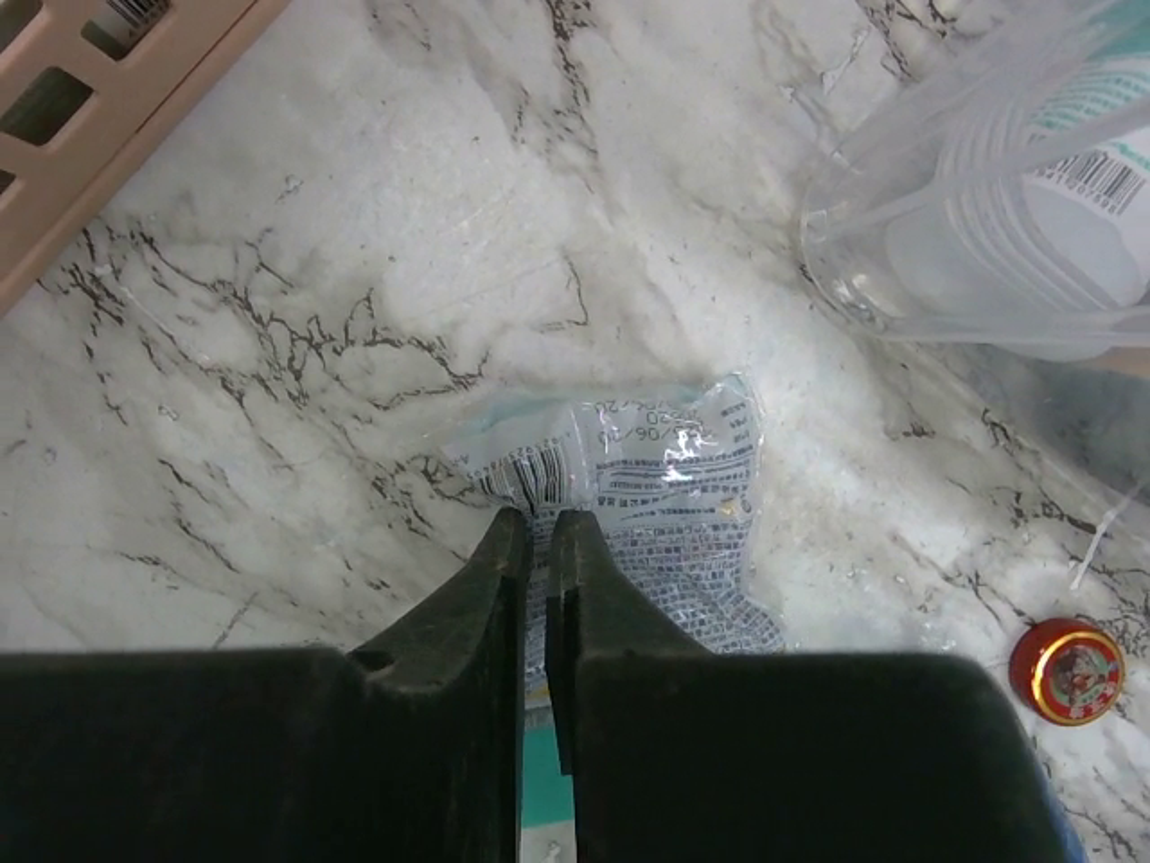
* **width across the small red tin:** 2.6 cm.
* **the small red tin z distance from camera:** 17.0 cm.
